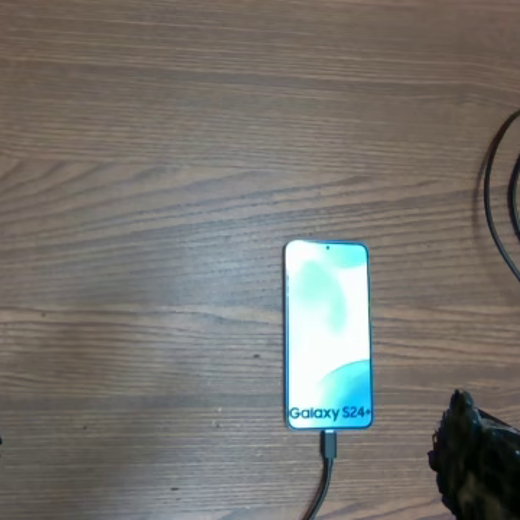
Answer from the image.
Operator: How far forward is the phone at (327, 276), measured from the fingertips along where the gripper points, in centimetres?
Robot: Close to 29.0 centimetres.
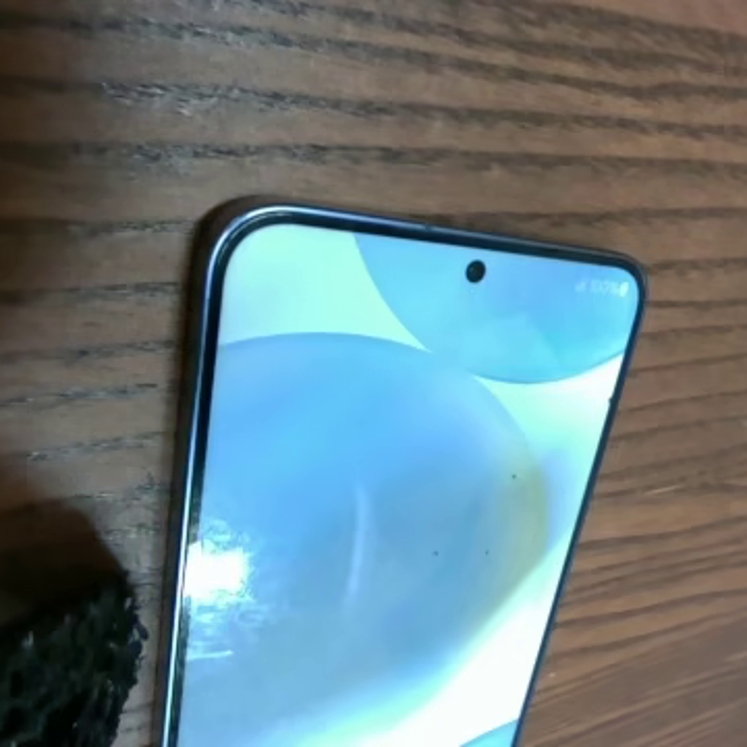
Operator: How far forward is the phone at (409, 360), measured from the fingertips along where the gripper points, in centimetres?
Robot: Close to 2.1 centimetres.
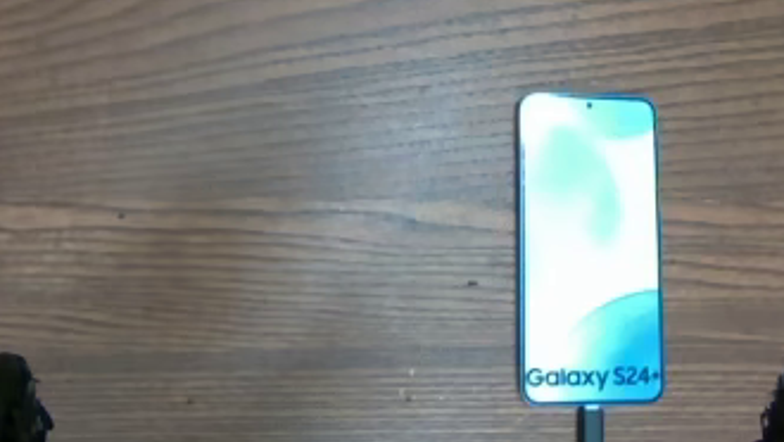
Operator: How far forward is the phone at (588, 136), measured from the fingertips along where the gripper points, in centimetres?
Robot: Close to 29.5 centimetres.
